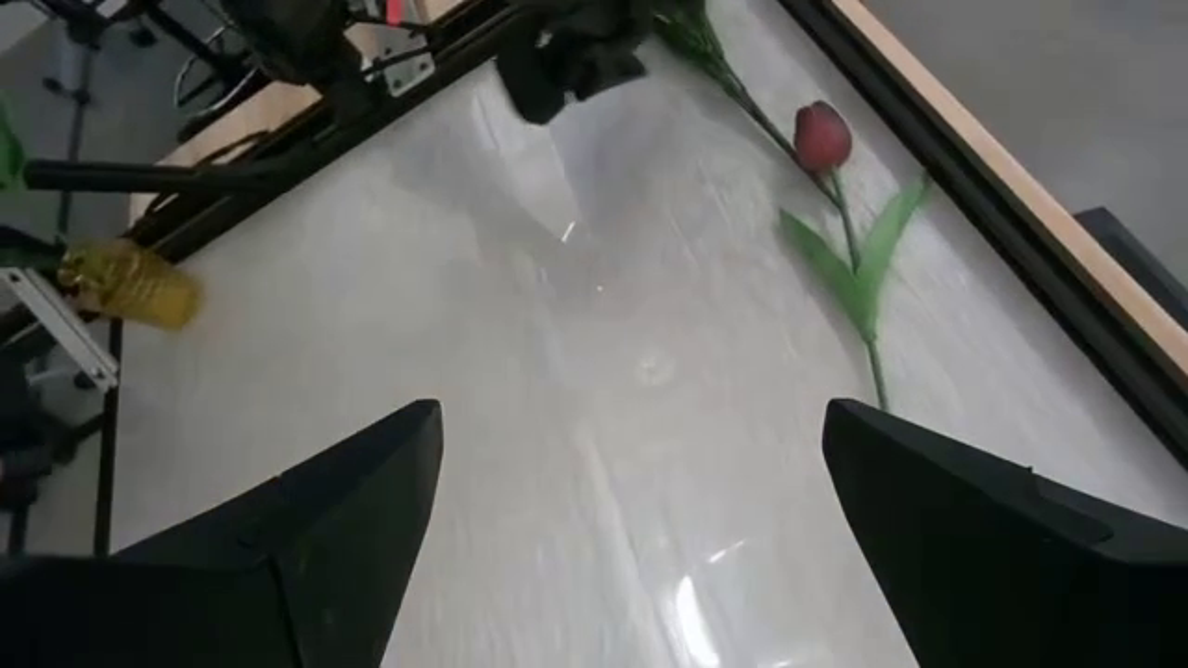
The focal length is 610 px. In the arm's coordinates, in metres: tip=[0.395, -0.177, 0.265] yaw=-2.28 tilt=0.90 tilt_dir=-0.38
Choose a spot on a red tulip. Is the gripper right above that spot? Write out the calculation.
Red tulip: pixel (823, 136)
Where the gripper would land: (793, 569)
Offset right in the picture ≈ 0.059 m
Offset up in the picture ≈ 0.249 m
Picture right, in the arm's axes = (cos(yaw), sin(yaw)) = (cos(-2.28), sin(-2.28)) = (-0.651, -0.759)
Picture up, in the arm's axes = (-sin(yaw), cos(yaw)) = (0.759, -0.651)
Move = offset right × picture right + offset up × picture up = 0.059 × (-0.651, -0.759) + 0.249 × (0.759, -0.651) = (0.151, -0.207) m
Goal = tip + move = (0.395, -0.177) + (0.151, -0.207) = (0.546, -0.384) m
Length of the move = √(0.151² + (-0.207)²) = 0.256 m
Lined up (within 0.02 m)? 0.256 ≥ 0.02, so no
